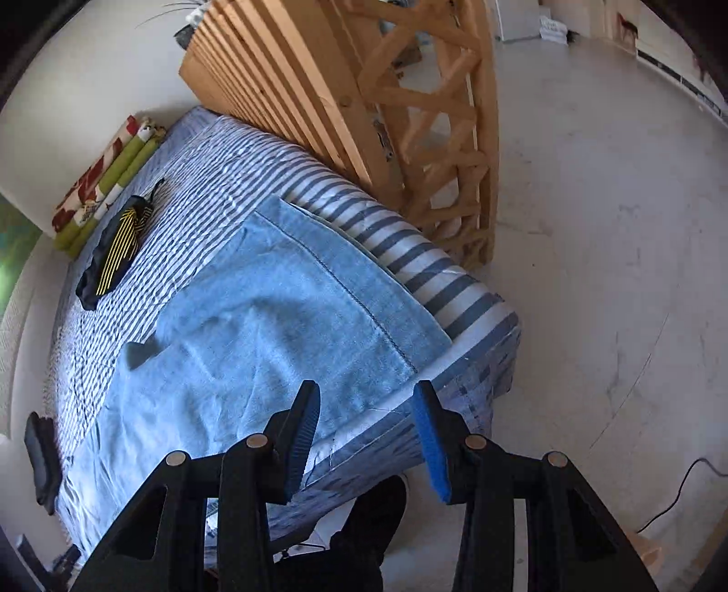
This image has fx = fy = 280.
Looking at this photo, what's the depth of point 263,470, in mm?
72

Need to know if point 582,456 is further from the camera than point 550,142.
no

Find the real distance, not the image one, between point 222,243 and point 263,470. Give it in mm.
277

Let me check the distance from point 155,288 to point 582,456. Give it in mm.
854

